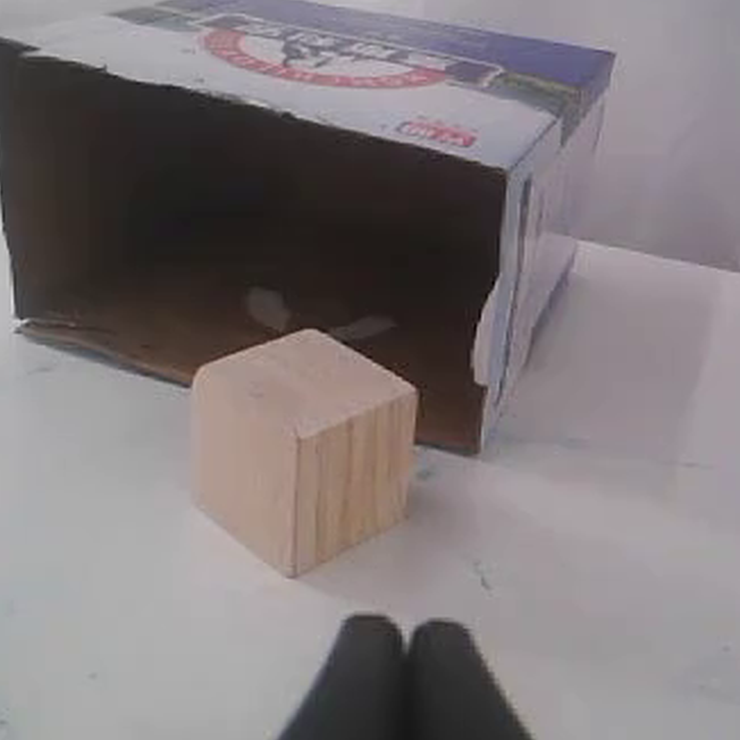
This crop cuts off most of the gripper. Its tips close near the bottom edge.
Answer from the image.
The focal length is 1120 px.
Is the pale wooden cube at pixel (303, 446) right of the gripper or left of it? left
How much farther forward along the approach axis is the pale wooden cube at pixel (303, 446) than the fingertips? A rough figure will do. about 10 in
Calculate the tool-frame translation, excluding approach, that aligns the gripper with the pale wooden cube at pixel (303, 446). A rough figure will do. left by 1 in, down by 3 in
